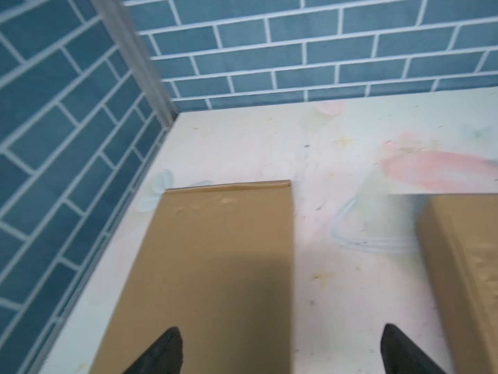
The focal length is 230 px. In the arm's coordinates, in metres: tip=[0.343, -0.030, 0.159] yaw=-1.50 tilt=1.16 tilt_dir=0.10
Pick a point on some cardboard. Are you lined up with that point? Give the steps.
Cardboard: at (210, 280)
Going straight down, the gripper lands at: (286, 368)
Gap right in the picture ≈ -0.069 m
Gap up in the picture ≈ 0.065 m
Picture right, in the arm's axes = (cos(yaw), sin(yaw)) = (cos(-1.50), sin(-1.50)) = (0.071, -0.997)
Picture up, in the arm's axes = (-sin(yaw), cos(yaw)) = (0.997, 0.071)
Move = gap right · picture right + gap up · picture up = -0.069 · (0.071, -0.997) + 0.065 · (0.997, 0.071) = (0.060, 0.073) m
Goal = tip + move = (0.343, -0.030) + (0.060, 0.073) = (0.403, 0.043) m
Length of the move = √(0.060² + 0.073²) = 0.094 m
Lined up (within 0.02 m)? 0.094 ≥ 0.02, so no
